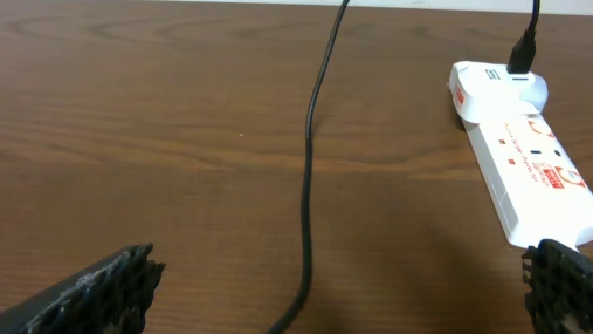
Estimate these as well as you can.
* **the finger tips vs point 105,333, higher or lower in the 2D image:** higher
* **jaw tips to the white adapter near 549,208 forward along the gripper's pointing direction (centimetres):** 13.2
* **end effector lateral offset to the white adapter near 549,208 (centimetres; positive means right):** 13.8
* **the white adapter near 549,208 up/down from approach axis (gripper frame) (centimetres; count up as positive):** -6.9
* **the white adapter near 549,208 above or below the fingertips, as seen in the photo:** above
